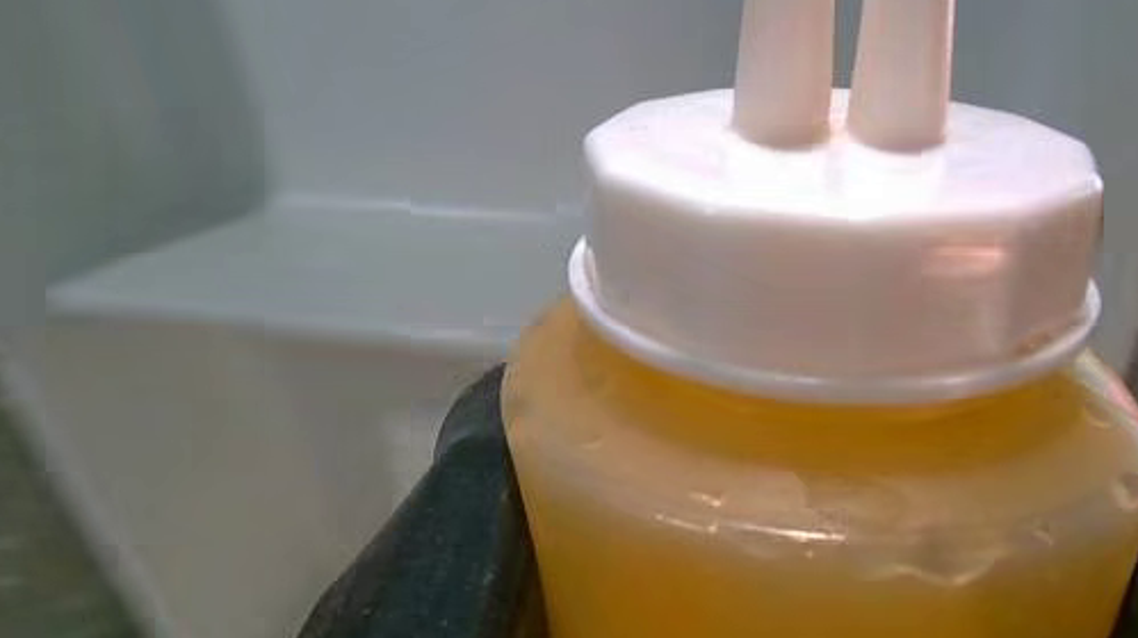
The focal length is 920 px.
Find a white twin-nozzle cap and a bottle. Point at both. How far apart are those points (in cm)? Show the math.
White twin-nozzle cap: at (876, 242), depth ≈ 5.4 cm
Bottle: at (831, 463), depth ≈ 5.8 cm
Offset across the image ≈ 1.4 cm
Depth offset = 5.8 − 5.4 = 0.4 cm
Straight-line distance = √(offset across the image² + depth offset²) = √(1.4² + 0.4²) = 1.5 cm
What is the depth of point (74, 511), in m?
0.346
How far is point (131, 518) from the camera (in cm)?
36.4
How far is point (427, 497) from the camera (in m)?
0.066
